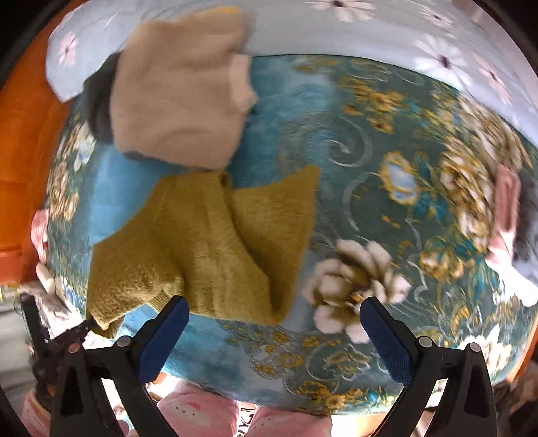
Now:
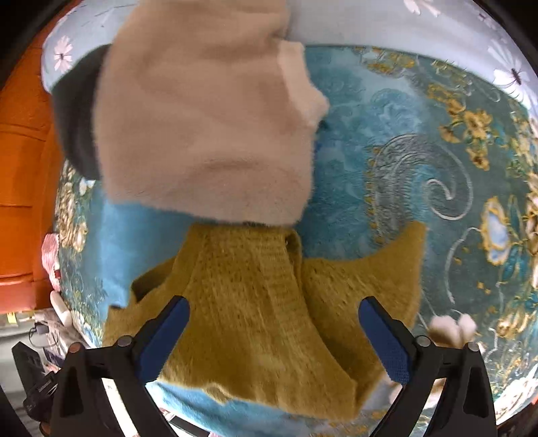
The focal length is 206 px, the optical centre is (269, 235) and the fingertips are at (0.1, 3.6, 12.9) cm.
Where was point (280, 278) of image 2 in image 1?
[214, 199]
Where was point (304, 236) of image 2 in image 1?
[235, 180]
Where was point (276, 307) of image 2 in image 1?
[211, 218]
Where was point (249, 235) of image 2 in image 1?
[197, 176]
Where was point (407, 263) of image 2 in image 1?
[299, 186]
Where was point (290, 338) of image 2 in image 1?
[220, 241]
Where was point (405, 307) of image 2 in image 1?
[297, 215]
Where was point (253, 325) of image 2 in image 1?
[196, 234]
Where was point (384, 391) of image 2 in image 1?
[308, 311]
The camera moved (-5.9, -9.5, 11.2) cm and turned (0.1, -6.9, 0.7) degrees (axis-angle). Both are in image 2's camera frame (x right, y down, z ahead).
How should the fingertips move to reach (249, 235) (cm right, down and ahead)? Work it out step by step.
Match in image 1: (197, 176)
Lens distortion: too large to triangulate
Estimated depth ≈ 19.2 cm
Right of the camera = (x − centre x) × depth / focal length = (249 − 269) × 19.2 / 206 = -1.9 cm
Down from the camera = (y − centre y) × depth / focal length = (235 − 235) × 19.2 / 206 = 0.0 cm
Offset = (right, down, depth) − fingertips = (-1.9, 0.0, 19.2) − (0.1, 3.6, 12.9) = (-2.0, -3.6, 6.3) cm
Between the fingers? no
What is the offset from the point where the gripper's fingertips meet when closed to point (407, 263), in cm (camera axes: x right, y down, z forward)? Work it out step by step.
Match in image 1: (299, 186)
Lens distortion: too large to triangulate
Estimated depth ≈ 16.7 cm
Right of the camera ≈ 13.4 cm
Down from the camera ≈ 2.7 cm
Offset = (right, down, depth) − fingertips = (13.4, 2.7, 16.7) − (0.1, 3.6, 12.9) = (13.3, -0.9, 3.8) cm
Between the fingers? no
